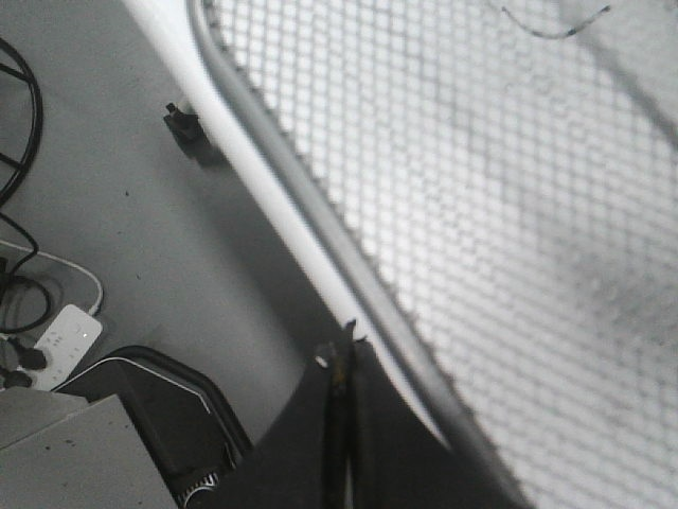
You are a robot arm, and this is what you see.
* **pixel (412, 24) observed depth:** 0.204 m
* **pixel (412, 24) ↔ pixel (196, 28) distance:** 0.083 m
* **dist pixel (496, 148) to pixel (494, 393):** 0.086 m
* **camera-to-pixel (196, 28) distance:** 0.201 m
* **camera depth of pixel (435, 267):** 0.180 m
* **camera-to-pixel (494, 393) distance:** 0.170 m
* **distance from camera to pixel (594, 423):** 0.167 m
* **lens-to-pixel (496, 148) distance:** 0.190 m
